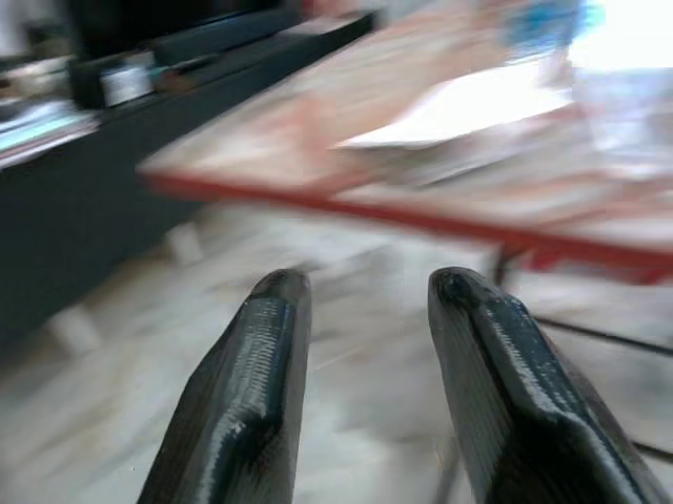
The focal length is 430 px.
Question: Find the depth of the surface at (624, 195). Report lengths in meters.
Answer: Roughly 0.188 m.

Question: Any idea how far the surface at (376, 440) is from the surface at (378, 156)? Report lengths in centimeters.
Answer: Around 74.0 cm, point to point.

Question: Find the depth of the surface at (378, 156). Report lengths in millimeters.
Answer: 235 mm, roughly.

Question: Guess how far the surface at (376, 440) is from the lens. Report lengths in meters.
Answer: Approximately 0.839 m.

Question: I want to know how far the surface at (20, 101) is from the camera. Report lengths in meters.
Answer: It's roughly 0.784 m from the lens.

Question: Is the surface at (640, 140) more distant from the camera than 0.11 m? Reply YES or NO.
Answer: YES

